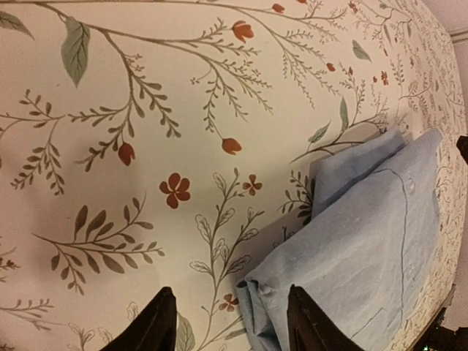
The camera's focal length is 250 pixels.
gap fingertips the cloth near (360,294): 98 mm
